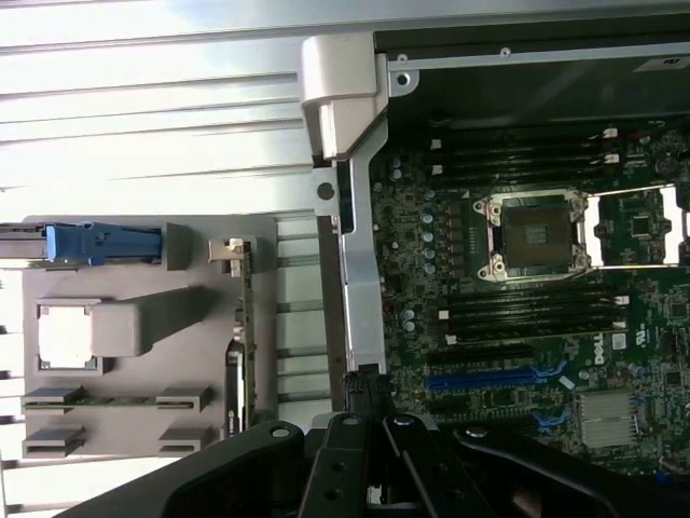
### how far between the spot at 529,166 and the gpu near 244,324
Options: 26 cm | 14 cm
26 cm

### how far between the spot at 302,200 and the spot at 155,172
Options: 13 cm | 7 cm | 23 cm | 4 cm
13 cm

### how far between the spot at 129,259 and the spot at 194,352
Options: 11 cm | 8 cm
11 cm

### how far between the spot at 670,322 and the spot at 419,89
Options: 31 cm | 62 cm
31 cm

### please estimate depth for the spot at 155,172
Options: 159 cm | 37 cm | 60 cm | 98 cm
37 cm

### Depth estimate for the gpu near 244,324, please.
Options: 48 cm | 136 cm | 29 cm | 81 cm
29 cm

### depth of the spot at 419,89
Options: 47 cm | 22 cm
22 cm

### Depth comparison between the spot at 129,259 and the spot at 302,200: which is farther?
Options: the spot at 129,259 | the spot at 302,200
the spot at 302,200

